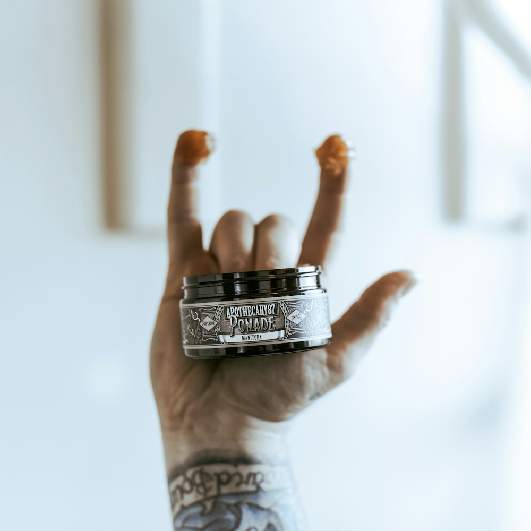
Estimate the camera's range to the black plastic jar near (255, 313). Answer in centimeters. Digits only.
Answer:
47.0
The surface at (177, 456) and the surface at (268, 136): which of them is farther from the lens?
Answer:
surface at (268, 136)
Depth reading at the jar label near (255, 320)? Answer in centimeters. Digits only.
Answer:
47.0
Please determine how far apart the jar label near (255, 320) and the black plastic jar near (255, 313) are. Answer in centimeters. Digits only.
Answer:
0.4
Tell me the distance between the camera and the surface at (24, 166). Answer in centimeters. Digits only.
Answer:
56.0
